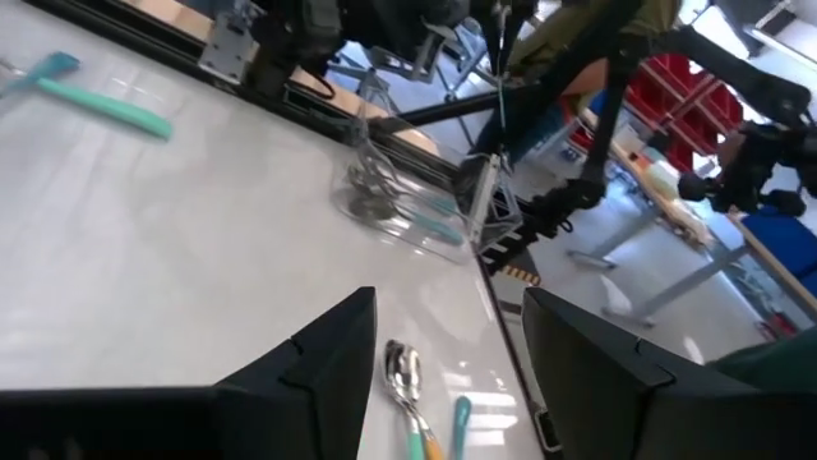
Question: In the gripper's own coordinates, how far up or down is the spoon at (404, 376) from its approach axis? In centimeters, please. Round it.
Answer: down 22

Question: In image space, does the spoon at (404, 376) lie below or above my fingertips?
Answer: below

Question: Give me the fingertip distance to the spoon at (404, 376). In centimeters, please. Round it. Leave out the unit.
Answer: 32

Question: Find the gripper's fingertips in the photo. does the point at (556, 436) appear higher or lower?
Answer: lower

